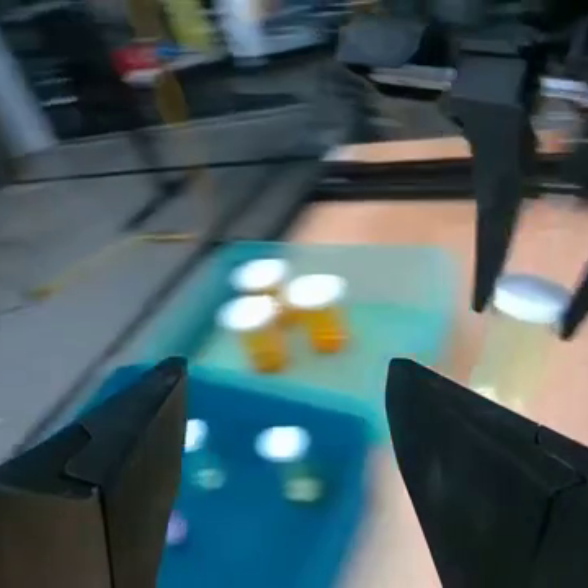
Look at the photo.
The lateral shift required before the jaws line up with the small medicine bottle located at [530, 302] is 9 centimetres right.
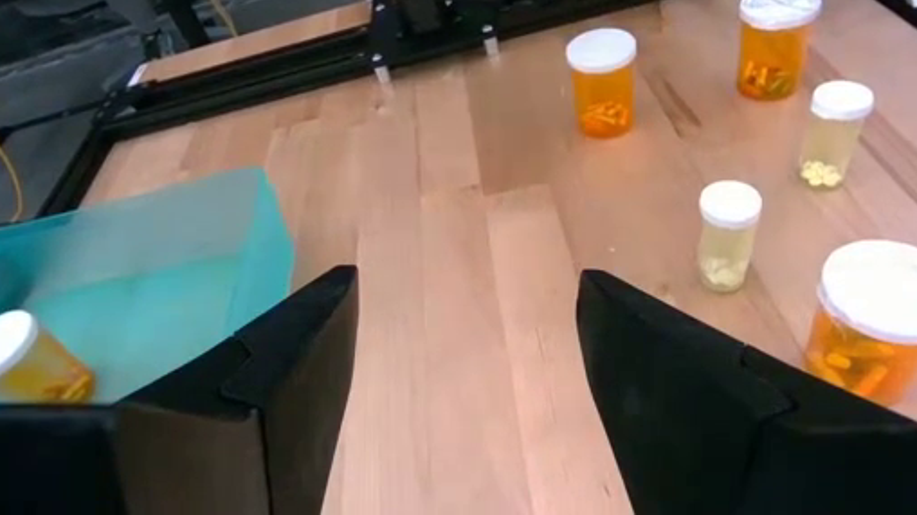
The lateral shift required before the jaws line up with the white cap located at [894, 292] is 17 centimetres right.
